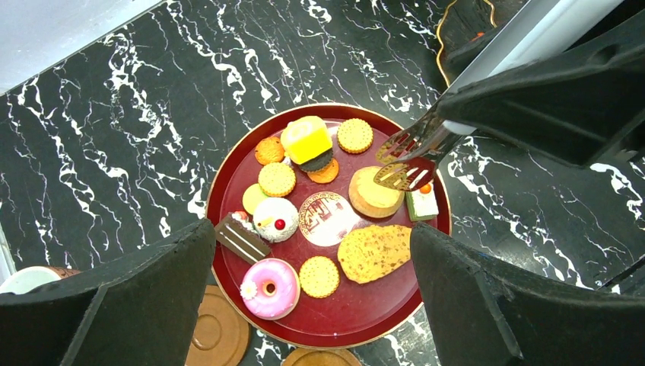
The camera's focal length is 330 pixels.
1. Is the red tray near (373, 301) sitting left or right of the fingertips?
right
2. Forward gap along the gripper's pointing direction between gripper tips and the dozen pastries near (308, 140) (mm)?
220
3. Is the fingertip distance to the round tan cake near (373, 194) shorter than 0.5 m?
Yes
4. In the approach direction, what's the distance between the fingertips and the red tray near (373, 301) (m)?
0.063
